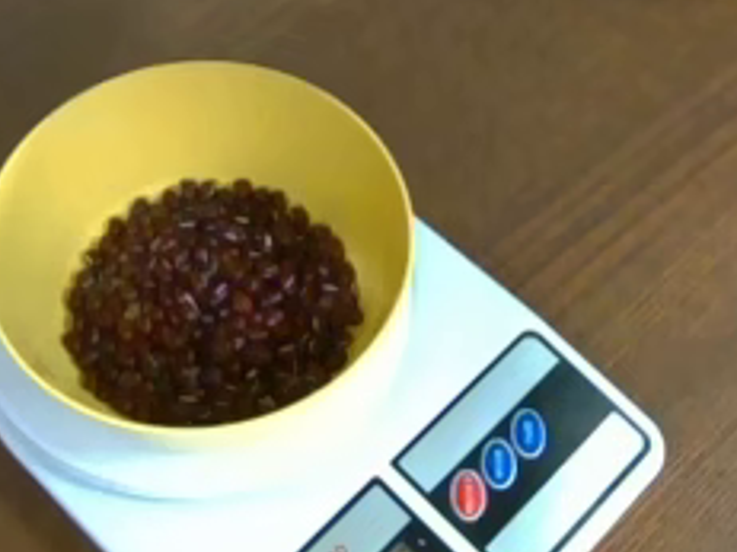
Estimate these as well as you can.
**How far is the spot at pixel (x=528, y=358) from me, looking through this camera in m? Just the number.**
0.341

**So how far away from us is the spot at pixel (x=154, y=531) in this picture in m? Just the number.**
0.304

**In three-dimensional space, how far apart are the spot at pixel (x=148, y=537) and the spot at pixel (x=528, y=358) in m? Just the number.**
0.134

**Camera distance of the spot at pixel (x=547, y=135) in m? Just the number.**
0.415

